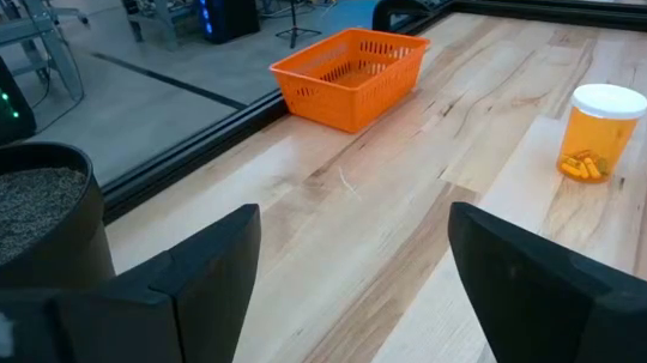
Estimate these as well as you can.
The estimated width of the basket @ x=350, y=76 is 16.5 cm.
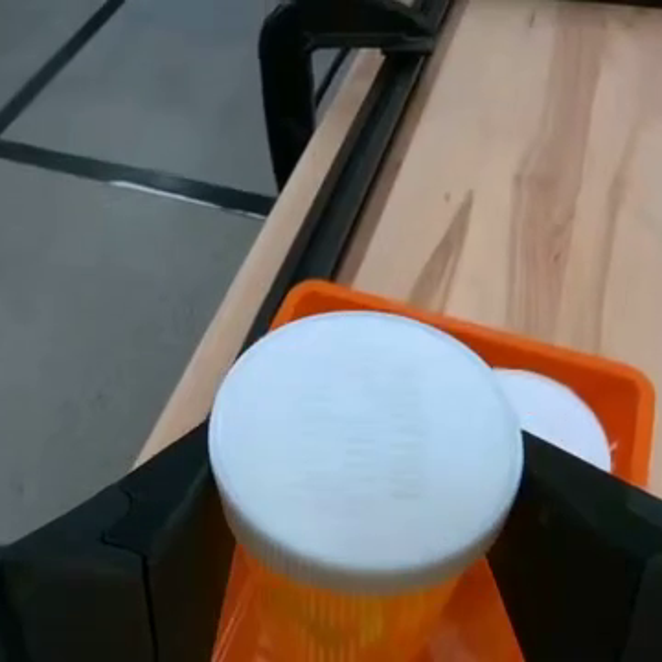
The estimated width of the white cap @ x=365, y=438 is 4.1 cm.
